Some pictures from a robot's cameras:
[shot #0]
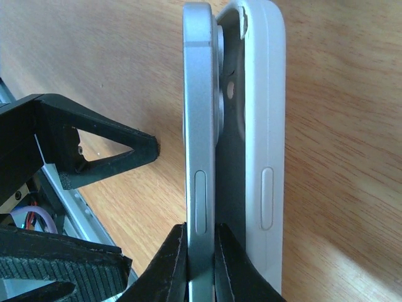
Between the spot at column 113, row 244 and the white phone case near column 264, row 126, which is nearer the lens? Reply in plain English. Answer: The white phone case near column 264, row 126, by the look of it.
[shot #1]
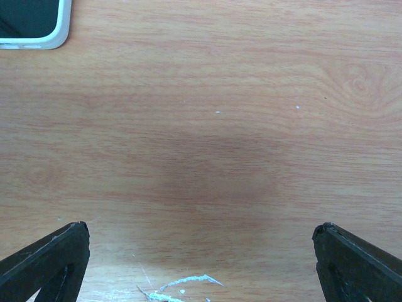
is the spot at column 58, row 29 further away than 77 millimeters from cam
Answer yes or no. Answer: Yes.
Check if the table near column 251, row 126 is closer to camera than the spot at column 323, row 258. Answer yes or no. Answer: No.
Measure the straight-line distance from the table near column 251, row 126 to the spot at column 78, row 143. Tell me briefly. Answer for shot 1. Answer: About 118 millimeters.
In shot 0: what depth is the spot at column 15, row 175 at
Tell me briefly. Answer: 145 millimeters from the camera.
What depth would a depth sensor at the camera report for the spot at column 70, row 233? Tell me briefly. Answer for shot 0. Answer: Depth: 297 millimeters.
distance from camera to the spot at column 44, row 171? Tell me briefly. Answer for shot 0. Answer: 326 millimeters from the camera.
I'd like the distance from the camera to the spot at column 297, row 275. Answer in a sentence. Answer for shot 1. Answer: The depth is 153 millimeters.
